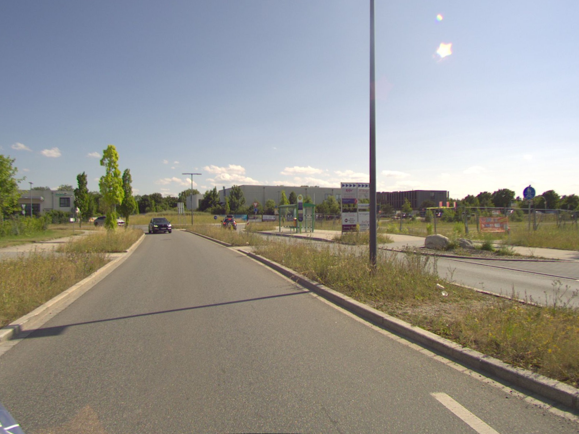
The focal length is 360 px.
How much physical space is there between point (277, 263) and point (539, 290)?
236 inches

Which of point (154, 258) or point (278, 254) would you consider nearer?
point (278, 254)

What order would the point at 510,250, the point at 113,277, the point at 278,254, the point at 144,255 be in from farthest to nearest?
the point at 144,255 > the point at 510,250 > the point at 278,254 > the point at 113,277

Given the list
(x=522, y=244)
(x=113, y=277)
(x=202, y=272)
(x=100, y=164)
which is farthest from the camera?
(x=100, y=164)

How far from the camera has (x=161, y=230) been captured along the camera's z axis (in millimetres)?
37371

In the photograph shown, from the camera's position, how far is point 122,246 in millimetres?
17424

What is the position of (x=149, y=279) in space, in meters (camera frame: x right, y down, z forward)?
(-3.55, 1.52, 8.93)

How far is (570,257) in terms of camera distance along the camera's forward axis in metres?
12.8

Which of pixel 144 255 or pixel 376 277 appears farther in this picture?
pixel 144 255

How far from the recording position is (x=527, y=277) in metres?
9.26

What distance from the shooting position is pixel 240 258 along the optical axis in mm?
13189

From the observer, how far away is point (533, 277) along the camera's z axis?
911 cm

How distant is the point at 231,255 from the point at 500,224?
17914mm

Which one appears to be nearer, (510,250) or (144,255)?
(510,250)

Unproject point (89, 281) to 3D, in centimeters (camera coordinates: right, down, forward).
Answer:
(-473, 148, 826)

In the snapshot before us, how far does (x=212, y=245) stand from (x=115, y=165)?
28.1ft

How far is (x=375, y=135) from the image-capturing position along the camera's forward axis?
290 inches

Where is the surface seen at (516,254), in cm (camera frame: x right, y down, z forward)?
(820, 134, 1363)

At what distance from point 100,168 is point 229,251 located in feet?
40.1

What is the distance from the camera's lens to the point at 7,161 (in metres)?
31.7

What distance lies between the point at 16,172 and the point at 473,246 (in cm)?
3738

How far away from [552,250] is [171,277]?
15.0 meters

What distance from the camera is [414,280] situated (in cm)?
684
